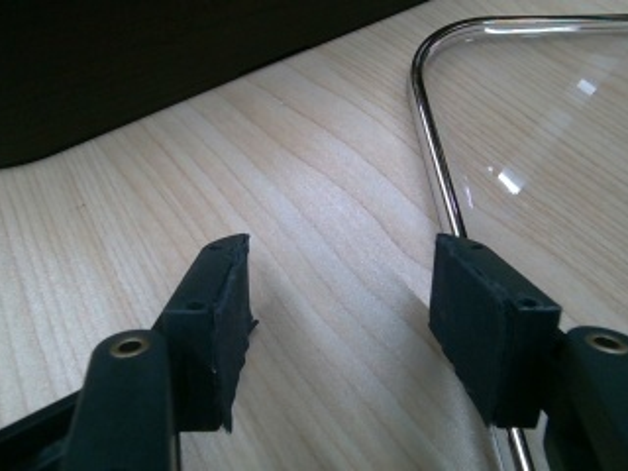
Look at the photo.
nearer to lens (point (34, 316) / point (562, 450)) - Point (562, 450).
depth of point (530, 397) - 2.7 in.
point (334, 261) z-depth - 4.6 in.
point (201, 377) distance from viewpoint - 2.5 in.
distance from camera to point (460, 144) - 5.5 in.
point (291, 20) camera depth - 5.9 in.
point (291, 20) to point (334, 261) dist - 3.6 in.
